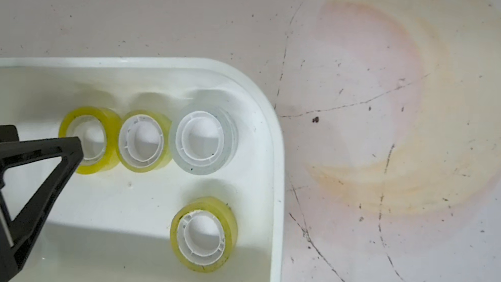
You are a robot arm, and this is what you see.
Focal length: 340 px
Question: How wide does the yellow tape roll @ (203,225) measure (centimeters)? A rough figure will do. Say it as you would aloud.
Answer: Five centimetres

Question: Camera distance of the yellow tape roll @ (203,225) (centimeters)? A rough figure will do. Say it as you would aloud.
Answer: Twenty-five centimetres

